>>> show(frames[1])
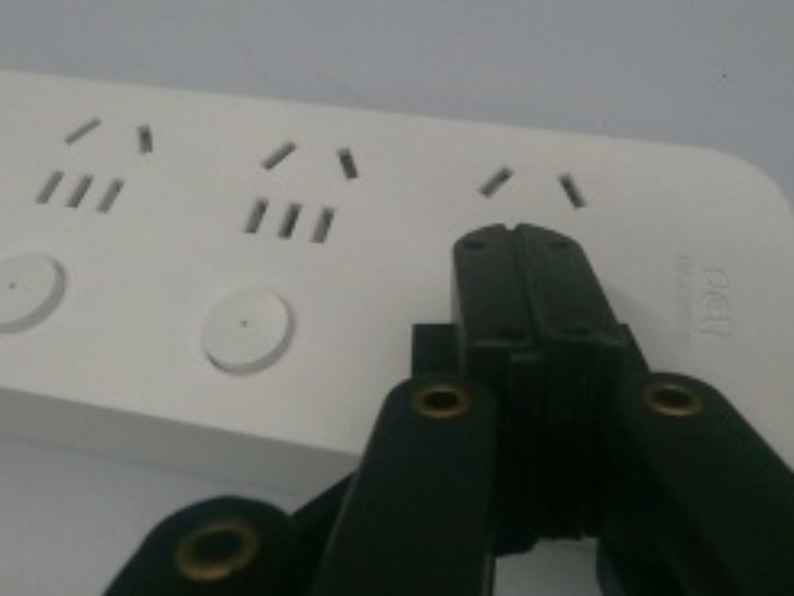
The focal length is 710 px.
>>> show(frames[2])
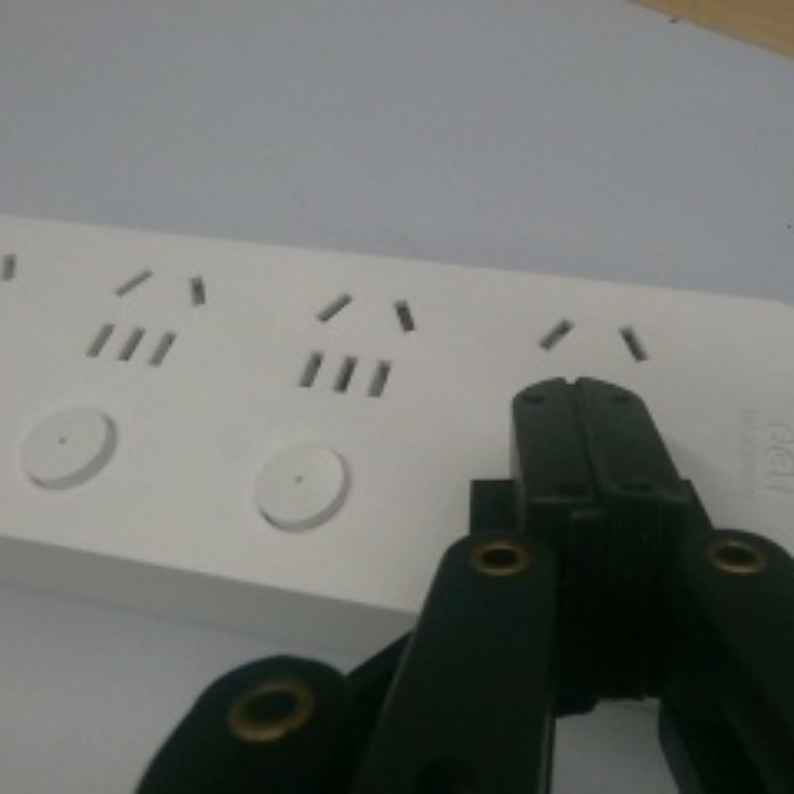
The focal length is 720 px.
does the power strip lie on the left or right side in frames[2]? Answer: left
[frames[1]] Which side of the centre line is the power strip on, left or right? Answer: left
